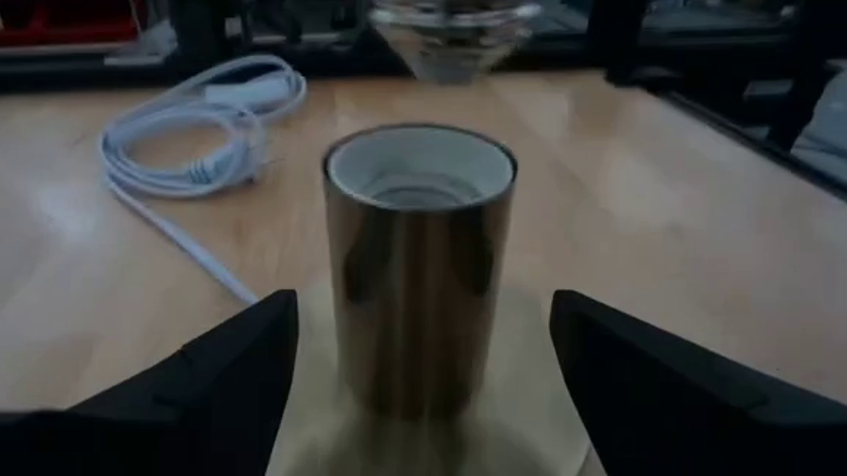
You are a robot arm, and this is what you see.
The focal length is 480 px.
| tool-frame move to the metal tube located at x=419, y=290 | left 0.1 centimetres, then up 0.6 centimetres, then back 0.1 centimetres |
